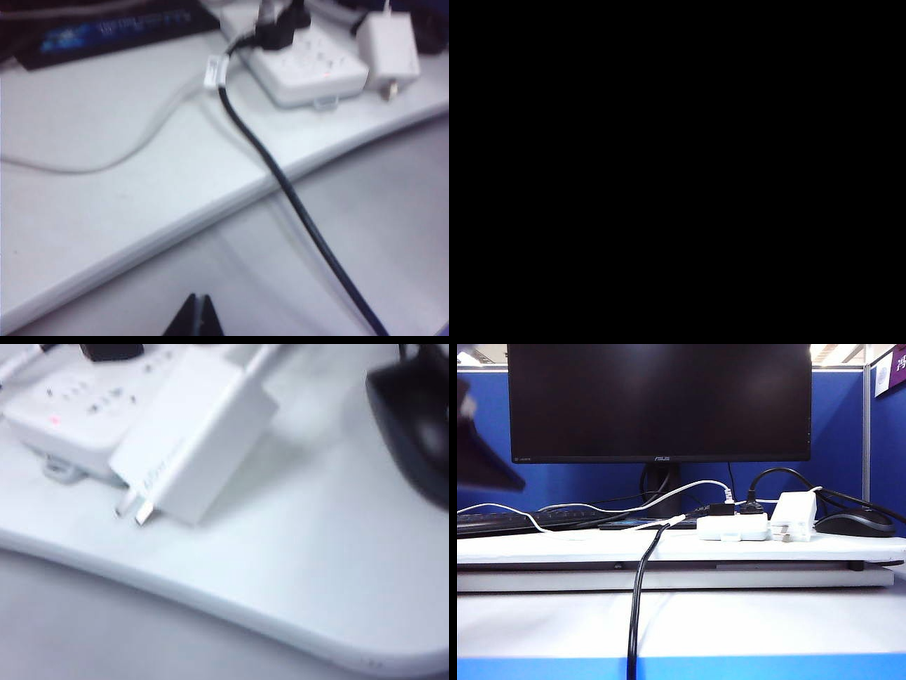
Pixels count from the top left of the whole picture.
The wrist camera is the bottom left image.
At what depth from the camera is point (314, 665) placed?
22.1 centimetres

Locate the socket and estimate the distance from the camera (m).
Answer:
[121, 400], 0.254 m

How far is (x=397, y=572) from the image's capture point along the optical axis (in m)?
0.180

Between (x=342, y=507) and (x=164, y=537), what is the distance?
0.267ft

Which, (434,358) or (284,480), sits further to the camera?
(284,480)

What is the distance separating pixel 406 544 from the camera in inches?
7.40

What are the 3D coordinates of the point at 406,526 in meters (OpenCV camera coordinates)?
(0.076, 0.006, 0.194)

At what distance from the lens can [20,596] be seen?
28.1 centimetres

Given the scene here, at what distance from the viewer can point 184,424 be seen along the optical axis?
0.197 m

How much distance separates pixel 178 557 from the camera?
0.680ft

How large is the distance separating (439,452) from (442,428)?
0.010 meters

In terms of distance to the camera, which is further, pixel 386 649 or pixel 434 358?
pixel 434 358

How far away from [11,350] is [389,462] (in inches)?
12.46

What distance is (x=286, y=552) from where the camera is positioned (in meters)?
0.197

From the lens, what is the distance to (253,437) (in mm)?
206

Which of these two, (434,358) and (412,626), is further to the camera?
(434,358)

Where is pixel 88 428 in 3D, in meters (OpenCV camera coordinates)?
(-0.067, -0.042, 0.240)

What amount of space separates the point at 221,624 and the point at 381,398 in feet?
0.449
